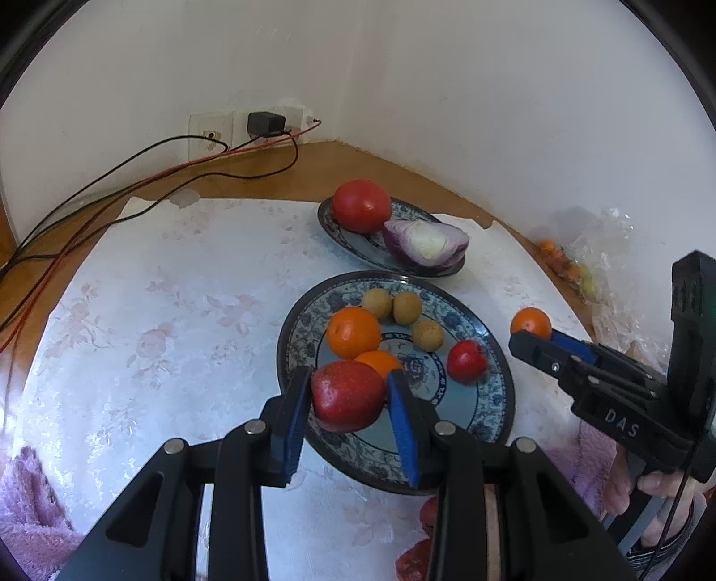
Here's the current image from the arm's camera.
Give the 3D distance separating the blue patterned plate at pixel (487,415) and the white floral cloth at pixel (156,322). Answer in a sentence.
My estimate is 25 cm.
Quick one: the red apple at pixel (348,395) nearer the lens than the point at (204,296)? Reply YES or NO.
YES
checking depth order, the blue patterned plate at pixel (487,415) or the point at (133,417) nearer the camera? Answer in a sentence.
That's the point at (133,417).
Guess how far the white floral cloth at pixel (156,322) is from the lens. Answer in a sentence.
That's 17 cm.
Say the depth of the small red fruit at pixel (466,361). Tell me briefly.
Roughly 18 cm from the viewpoint.
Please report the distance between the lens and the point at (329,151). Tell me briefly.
56 cm, roughly.
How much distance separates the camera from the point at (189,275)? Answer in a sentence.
The camera is 21 cm from the point at (189,275).
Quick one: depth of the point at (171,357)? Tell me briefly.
Estimated at 15 cm.
